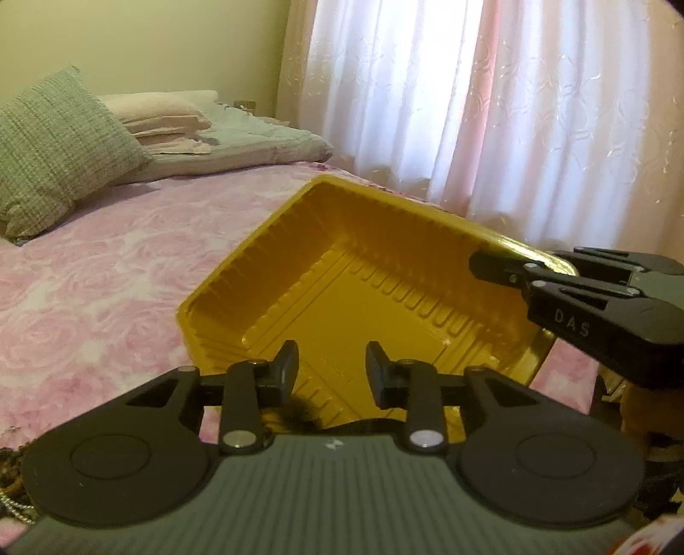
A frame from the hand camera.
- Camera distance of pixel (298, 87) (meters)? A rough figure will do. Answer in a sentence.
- That's 1.9 metres.
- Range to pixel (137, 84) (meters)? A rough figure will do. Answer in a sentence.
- Its depth is about 1.4 metres.
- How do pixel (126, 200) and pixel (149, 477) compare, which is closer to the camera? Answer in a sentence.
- That would be pixel (149, 477).
